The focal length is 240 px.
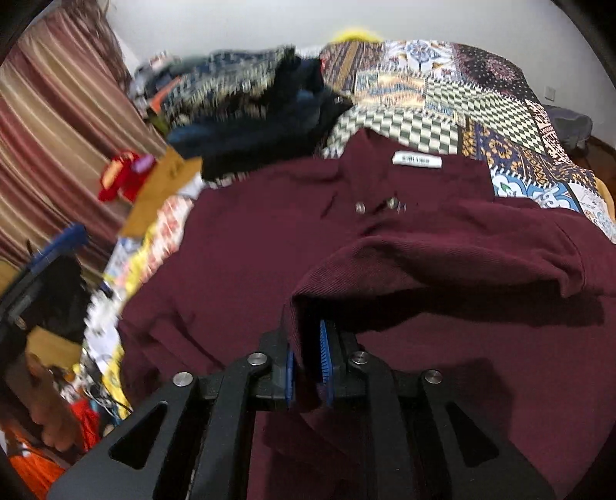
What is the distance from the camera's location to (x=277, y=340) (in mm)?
86

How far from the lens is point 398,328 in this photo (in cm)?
12.5

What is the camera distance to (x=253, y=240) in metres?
0.257

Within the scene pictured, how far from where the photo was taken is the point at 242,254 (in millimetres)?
249

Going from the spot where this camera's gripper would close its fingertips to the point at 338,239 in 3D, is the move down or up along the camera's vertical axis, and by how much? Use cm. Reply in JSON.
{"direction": "up", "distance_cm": 5.1}

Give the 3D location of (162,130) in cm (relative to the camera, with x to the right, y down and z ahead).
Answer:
(-104.2, -93.8, 139.8)

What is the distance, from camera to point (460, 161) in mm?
224

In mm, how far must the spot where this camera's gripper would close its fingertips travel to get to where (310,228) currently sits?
130

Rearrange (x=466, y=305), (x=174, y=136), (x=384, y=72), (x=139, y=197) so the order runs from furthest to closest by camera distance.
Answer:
1. (x=139, y=197)
2. (x=384, y=72)
3. (x=174, y=136)
4. (x=466, y=305)

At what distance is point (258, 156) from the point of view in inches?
14.16

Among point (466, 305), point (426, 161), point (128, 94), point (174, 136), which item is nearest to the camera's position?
point (466, 305)

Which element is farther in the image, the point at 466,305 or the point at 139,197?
the point at 139,197

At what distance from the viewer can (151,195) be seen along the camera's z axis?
724 millimetres

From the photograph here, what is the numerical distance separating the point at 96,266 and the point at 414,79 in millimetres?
2061

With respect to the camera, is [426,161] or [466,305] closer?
[466,305]

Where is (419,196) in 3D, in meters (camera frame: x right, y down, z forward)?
(0.128, -0.062, 0.227)

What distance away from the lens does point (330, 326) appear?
91 millimetres

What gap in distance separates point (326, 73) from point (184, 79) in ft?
1.237

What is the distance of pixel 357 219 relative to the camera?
23.9cm

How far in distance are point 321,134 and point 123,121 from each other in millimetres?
1773

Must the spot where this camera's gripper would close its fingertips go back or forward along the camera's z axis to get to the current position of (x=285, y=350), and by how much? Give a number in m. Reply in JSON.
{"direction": "back", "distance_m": 0.049}

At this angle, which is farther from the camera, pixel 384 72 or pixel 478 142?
pixel 384 72

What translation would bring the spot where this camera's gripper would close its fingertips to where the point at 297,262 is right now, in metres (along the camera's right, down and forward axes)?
(-0.004, -0.029, 0.091)

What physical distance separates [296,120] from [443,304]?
29.1cm

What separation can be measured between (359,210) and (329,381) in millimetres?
203

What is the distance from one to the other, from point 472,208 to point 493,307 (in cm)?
6.6

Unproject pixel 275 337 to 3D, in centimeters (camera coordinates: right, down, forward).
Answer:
(-1.0, 3.2, 8.9)
